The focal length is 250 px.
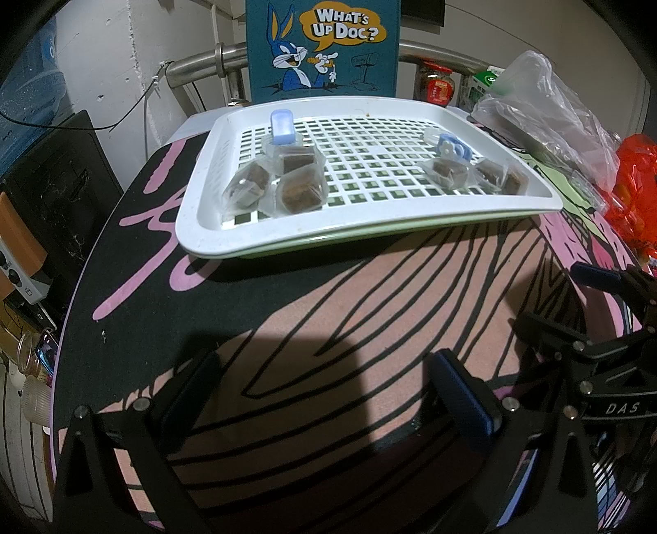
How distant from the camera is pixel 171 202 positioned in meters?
0.192

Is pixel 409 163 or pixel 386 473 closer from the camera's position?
pixel 386 473

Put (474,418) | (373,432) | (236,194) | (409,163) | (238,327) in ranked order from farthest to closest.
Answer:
(409,163) → (236,194) → (238,327) → (373,432) → (474,418)

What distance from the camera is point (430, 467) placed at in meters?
0.081

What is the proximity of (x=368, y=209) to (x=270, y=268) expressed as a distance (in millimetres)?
67

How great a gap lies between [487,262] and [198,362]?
0.601ft

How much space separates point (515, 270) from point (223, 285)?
0.199 metres

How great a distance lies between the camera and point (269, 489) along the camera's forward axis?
3.04 inches

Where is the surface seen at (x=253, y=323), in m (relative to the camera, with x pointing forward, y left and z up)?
(0.126, 0.037, -0.024)

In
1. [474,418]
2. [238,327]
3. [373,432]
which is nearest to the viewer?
[474,418]

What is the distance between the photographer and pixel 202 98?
47.0cm

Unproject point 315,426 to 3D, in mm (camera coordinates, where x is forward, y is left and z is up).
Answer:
(96, 4, -65)

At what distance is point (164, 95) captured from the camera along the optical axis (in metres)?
0.309

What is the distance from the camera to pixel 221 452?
8.6 cm

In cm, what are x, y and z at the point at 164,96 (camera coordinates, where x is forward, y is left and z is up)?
(31.2, 30.5, 34.4)

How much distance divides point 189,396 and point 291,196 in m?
0.119

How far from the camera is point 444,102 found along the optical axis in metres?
0.410

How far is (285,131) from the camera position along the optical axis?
196mm

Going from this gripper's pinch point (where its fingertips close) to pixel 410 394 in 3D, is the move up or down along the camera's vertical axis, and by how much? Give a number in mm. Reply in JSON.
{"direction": "down", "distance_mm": 20}

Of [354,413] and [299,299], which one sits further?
[299,299]

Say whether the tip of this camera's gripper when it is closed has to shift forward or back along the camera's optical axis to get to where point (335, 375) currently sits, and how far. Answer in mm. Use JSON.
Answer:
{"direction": "back", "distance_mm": 20}

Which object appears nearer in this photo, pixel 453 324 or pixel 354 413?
pixel 354 413

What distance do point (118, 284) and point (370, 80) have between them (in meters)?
0.469

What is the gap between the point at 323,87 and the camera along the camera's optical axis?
0.346 m

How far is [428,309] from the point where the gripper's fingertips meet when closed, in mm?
60

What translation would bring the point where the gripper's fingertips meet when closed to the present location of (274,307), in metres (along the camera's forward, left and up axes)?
(0.002, 0.027, 0.019)

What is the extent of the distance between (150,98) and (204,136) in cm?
16.6
